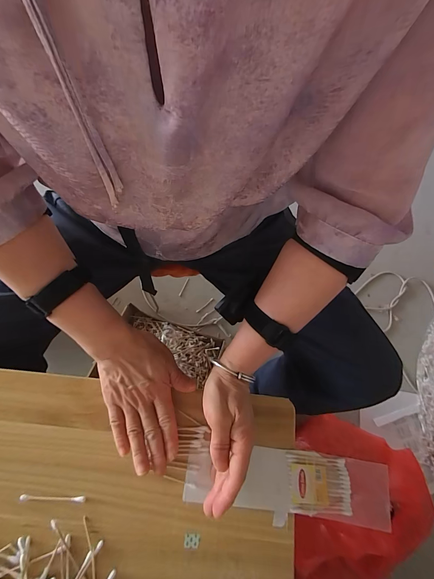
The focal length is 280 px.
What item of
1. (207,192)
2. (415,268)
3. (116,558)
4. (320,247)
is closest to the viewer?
(207,192)

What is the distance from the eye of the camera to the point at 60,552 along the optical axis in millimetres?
303

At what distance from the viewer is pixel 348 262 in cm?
26.7

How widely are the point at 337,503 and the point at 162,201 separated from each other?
390mm

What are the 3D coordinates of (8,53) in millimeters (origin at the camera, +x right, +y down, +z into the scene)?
(-113, -127, 153)

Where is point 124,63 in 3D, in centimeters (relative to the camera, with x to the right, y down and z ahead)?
(-5.0, -12.1, 15.2)

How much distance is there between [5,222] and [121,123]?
162mm

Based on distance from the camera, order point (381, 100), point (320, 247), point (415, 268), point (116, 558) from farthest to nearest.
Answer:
1. point (415, 268)
2. point (116, 558)
3. point (320, 247)
4. point (381, 100)

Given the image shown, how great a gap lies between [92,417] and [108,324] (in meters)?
0.13

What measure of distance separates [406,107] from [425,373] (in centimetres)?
90.5

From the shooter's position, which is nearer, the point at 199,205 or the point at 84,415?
the point at 199,205

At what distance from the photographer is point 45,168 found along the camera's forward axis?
229 millimetres

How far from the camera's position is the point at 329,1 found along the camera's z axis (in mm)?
135

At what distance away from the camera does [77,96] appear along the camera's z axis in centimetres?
16.0

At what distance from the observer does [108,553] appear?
310 millimetres

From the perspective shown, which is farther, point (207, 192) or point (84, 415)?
point (84, 415)

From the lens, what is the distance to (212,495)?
30.4cm

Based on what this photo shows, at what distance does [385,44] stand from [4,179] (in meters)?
0.30

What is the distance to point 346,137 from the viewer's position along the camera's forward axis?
0.21 m

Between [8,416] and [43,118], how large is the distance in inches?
13.66

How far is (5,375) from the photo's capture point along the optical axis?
364 mm

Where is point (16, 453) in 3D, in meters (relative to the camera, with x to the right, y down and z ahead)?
(-0.240, 0.196, 0.339)
